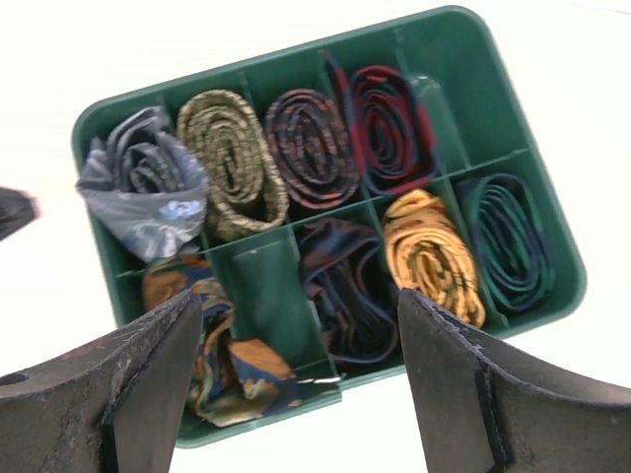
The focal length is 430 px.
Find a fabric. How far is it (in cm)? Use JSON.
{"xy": [428, 255], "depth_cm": 30.3}
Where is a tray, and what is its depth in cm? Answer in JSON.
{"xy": [434, 43], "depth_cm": 33.7}
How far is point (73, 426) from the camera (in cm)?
6.7
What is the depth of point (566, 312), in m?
0.286
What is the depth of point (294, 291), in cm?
35.8
